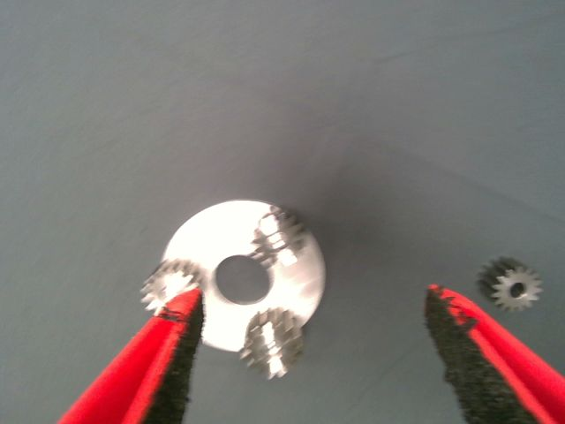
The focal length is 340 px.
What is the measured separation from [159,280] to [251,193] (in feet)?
0.320

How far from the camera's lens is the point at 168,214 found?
27.3 cm

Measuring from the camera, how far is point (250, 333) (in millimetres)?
284

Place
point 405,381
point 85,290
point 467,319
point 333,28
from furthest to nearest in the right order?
point 405,381, point 85,290, point 333,28, point 467,319

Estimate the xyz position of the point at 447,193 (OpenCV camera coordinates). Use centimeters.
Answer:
(13.5, -1.2, 28.5)

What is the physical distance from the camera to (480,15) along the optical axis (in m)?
0.262

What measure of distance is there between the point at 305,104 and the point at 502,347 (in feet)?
0.747

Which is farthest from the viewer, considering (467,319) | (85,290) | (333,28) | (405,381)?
(405,381)

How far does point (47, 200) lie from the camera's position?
10.43 inches

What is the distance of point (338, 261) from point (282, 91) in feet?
0.484

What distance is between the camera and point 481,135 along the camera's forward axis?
0.277 m

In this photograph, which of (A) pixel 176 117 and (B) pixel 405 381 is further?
(B) pixel 405 381

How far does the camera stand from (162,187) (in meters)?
0.269

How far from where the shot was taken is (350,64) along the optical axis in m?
0.262

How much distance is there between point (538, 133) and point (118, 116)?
339 millimetres

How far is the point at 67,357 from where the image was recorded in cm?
29.3

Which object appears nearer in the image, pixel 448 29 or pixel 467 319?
pixel 467 319

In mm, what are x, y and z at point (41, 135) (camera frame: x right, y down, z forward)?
(-188, -55, 255)

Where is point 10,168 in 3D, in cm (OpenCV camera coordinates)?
(-21.4, -3.0, 25.8)

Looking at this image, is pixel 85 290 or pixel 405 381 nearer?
pixel 85 290

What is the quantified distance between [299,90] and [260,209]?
9.8 cm

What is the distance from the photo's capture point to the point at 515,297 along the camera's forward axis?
0.991 feet

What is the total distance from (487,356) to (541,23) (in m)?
0.309
